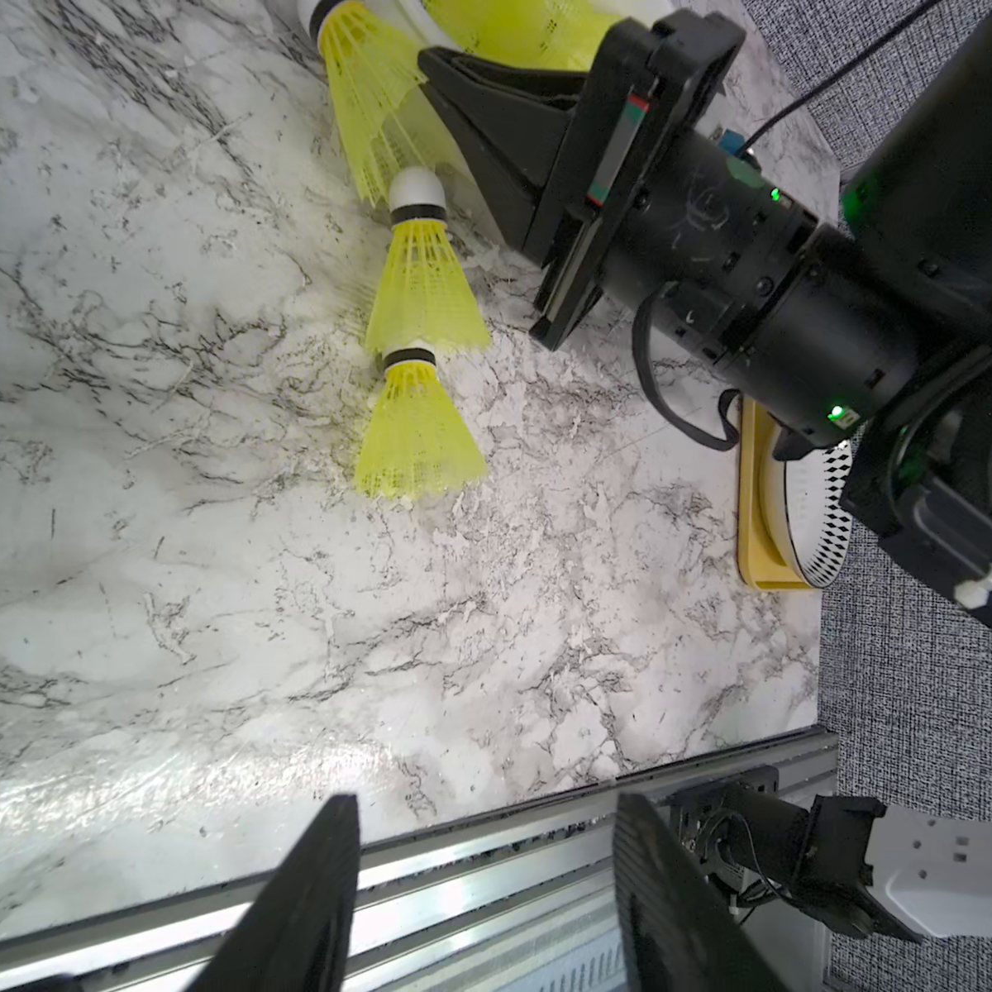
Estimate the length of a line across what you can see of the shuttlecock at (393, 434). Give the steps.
True span ≈ 5.2 cm
Edge pixels: (359, 451), (455, 406)
Span in the image = √((455 - 359)² + (451 - 406)²) = 106 px
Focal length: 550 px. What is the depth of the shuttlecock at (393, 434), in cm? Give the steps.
Distance = focal length · true span / span in the image = 550 · 5.2 / 106 = 27.0 cm
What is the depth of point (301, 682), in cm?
26.0
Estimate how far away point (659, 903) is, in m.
0.071
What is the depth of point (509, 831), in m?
0.343
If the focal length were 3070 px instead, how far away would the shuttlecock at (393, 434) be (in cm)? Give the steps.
Distance = focal length · true span / span in the image = 3070 · 5.2 / 106 = 150.6 cm
